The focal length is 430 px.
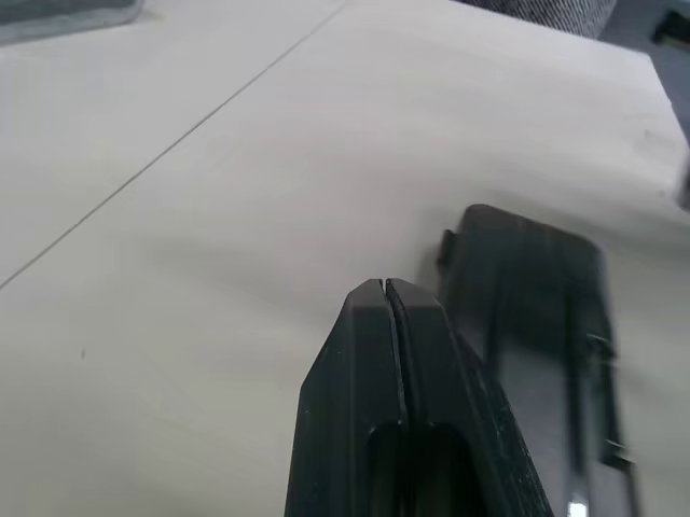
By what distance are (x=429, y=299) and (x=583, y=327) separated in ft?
0.49

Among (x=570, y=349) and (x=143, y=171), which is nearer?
(x=570, y=349)

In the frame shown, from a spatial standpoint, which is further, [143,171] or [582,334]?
[143,171]

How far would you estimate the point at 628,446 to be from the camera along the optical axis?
0.18 meters

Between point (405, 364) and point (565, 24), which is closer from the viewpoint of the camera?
point (405, 364)

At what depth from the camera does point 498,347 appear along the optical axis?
177mm

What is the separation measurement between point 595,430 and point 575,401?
1.2 centimetres

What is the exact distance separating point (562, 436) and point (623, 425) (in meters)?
0.06

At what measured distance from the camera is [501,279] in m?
0.20

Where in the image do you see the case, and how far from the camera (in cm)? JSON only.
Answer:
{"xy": [538, 313], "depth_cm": 19.3}

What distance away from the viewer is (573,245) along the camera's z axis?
23.1 centimetres

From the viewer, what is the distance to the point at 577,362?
0.18 metres

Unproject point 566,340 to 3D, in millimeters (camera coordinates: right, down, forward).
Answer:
(97, 36, 185)

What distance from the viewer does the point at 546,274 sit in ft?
0.69

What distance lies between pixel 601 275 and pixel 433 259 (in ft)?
0.28

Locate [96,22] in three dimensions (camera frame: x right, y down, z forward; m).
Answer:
(-0.216, -0.208, 0.368)

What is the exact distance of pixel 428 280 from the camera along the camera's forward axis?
227mm

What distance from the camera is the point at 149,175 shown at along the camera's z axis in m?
0.25
